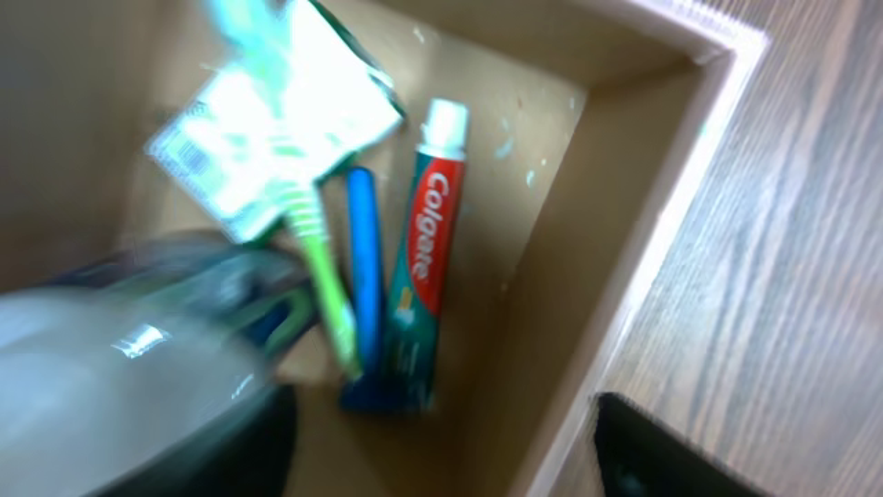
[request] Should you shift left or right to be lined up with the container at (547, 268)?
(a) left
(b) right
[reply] b
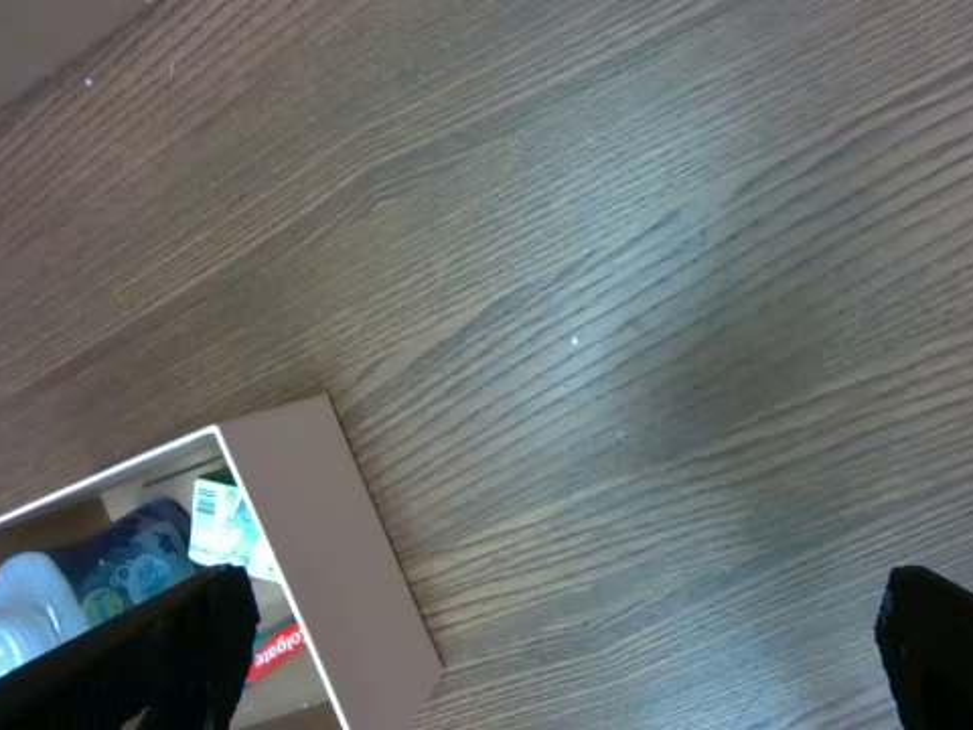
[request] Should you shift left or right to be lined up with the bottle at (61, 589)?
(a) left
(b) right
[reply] a
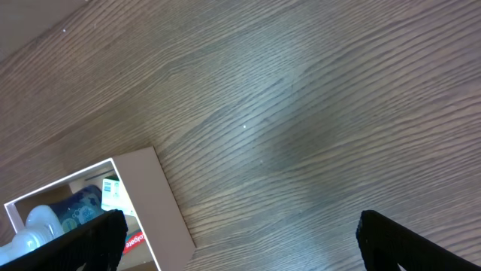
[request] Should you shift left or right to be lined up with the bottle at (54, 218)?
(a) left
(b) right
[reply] a
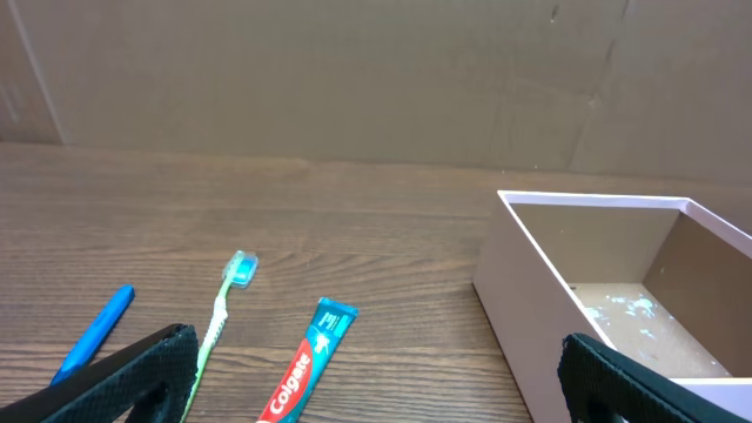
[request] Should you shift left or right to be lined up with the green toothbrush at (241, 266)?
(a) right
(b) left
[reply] b
